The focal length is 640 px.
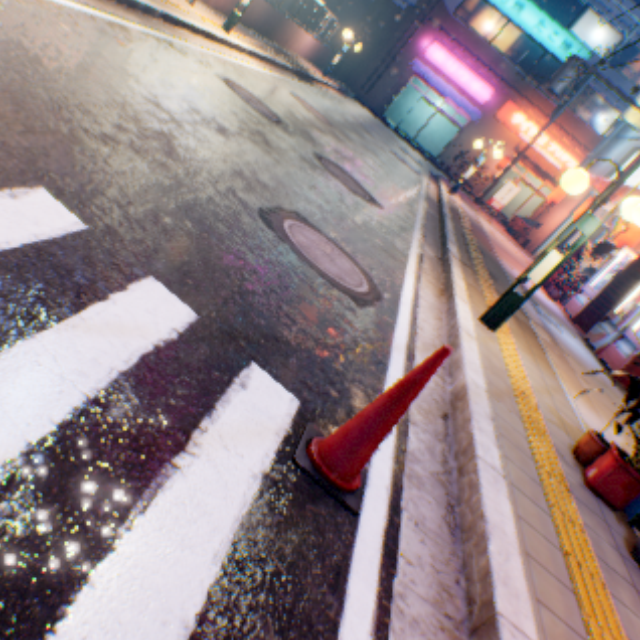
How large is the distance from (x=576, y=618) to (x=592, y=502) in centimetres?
192

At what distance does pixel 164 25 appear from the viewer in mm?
10601

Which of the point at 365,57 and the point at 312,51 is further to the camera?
the point at 365,57

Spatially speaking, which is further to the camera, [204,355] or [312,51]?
[312,51]

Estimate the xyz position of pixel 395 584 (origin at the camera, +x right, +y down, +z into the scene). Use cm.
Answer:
(31, 112, 284)

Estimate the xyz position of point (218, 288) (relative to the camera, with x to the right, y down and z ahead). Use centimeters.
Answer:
(-64, -20, 393)

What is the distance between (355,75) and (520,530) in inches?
1496

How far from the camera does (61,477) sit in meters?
2.03

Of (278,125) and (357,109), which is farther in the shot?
(357,109)

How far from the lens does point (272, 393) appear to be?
3.40 m

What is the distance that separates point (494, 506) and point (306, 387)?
1213 millimetres

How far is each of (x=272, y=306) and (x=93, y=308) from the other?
161 cm

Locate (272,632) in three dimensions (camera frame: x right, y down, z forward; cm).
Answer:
(-16, 102, 217)

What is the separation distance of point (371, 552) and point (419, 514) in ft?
2.04

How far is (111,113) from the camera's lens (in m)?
5.14

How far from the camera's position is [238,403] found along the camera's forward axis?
309cm

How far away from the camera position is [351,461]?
3.07m

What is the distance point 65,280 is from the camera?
2.87 m

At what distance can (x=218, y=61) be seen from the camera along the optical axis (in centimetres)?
1173

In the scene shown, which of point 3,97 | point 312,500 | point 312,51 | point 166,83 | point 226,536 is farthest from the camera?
point 312,51

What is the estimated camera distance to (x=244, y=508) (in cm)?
254

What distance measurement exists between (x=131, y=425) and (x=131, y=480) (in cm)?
27

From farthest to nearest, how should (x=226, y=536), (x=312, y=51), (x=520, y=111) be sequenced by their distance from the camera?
(x=520, y=111), (x=312, y=51), (x=226, y=536)
